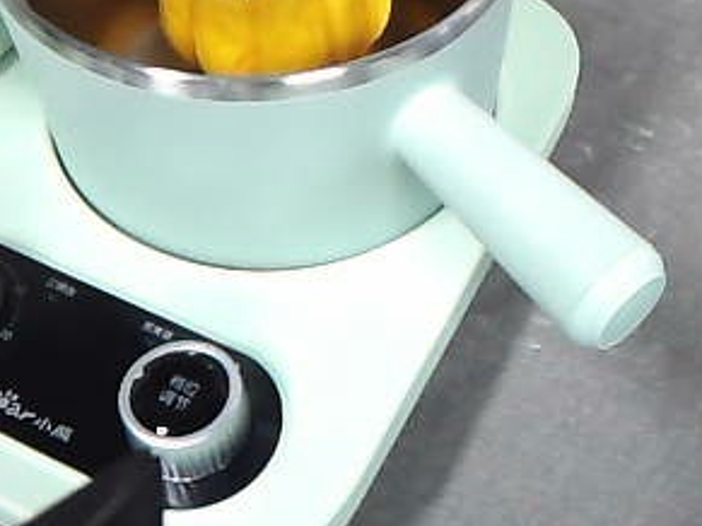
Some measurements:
Q: From where this photo was taken, how far away is the pumpkin seen at x=273, y=27?
1) 35.3 centimeters
2) 16.2 centimeters
3) 77.1 centimeters
4) 168.1 centimeters
A: 1
Q: If you measured straight from the spot at pixel x=686, y=155 to the steamer seen at x=256, y=165 with a ruler, what would you get?
1) 21.6 centimeters
2) 47.2 centimeters
3) 9.9 centimeters
4) 4.5 centimeters
A: 1
Q: How far does the camera sit from the spot at pixel x=686, y=155?
1) 71.5 centimeters
2) 44.0 centimeters
A: 2
Q: Depth estimate for the steamer seen at x=256, y=165, please.
1) 16.1 centimeters
2) 30.1 centimeters
A: 2
Q: The spot at pixel x=172, y=213 further away than the spot at pixel x=143, y=71?
1) No
2) Yes
A: 2
